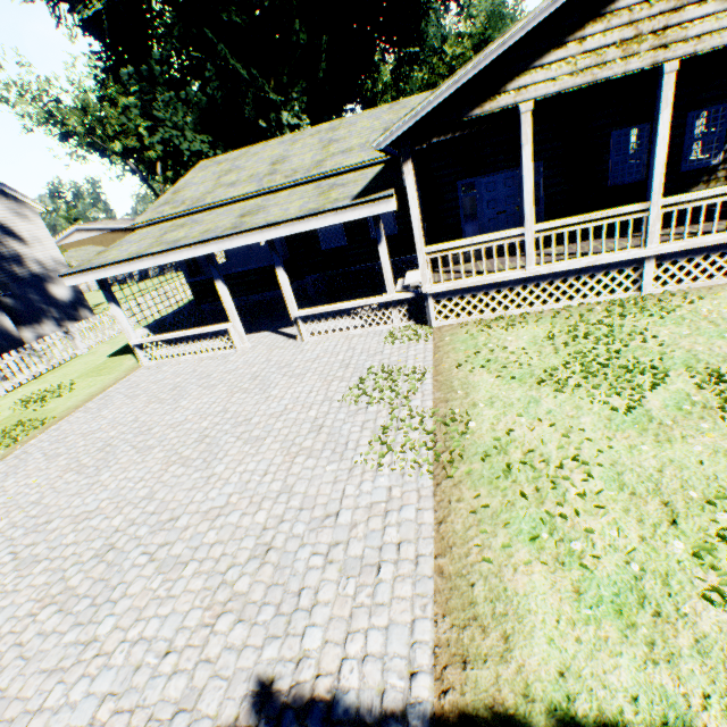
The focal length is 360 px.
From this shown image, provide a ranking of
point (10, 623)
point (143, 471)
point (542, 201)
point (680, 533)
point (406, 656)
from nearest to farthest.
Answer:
point (406, 656) → point (680, 533) → point (10, 623) → point (143, 471) → point (542, 201)

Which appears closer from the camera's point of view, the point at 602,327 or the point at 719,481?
the point at 719,481

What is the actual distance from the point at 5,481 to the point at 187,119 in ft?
118

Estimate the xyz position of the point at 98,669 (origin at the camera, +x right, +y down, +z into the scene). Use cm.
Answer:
(-269, 311, 369)

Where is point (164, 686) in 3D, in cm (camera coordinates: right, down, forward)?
(-187, 303, 341)

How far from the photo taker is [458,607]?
3.45m

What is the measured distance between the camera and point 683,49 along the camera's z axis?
21.7 ft

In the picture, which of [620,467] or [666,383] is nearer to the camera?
[620,467]

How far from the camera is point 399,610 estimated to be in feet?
11.6

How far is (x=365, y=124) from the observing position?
582 inches

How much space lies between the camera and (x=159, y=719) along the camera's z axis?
125 inches

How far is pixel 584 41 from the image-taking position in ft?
22.2

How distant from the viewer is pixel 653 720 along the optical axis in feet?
8.27

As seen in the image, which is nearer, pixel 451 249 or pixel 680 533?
pixel 680 533

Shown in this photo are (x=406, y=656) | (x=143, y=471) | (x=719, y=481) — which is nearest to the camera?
(x=406, y=656)

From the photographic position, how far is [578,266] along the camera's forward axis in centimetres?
845

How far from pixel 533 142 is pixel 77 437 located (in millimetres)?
14605

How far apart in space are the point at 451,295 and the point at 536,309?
2155 mm

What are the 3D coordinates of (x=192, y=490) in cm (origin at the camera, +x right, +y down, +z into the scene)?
(-279, 207, 593)

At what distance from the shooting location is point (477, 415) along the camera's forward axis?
599cm

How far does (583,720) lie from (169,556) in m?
4.68

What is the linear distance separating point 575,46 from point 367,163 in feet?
20.2

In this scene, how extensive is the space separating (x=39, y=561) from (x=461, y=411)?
6.75 m
